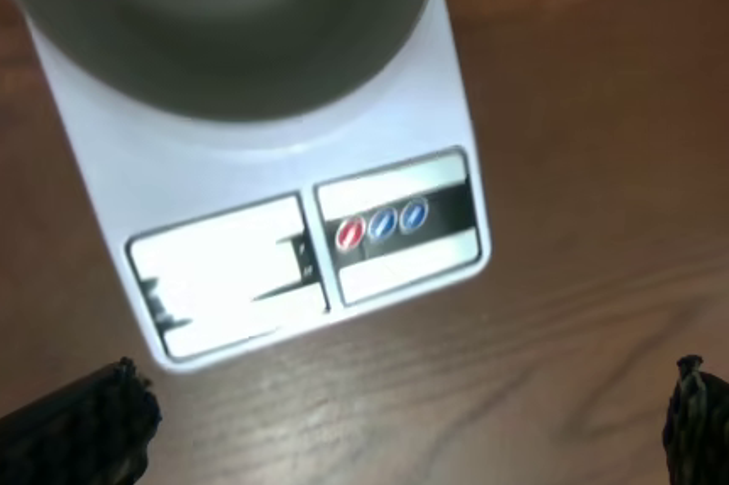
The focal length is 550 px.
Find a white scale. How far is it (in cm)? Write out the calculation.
Position in the image: (285, 223)
Edge pixels: (93, 203), (468, 122)
Size in pixels = sqrt((468 - 93)**2 + (203 - 122)**2) = 384 px
Real size ~ 15.0 cm
Distance from the camera = focal length * real size / size in pixels = 550 * 15.0 / 384 = 21.5 cm
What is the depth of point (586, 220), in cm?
29.0
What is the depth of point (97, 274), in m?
0.222
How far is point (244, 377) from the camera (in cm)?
24.6
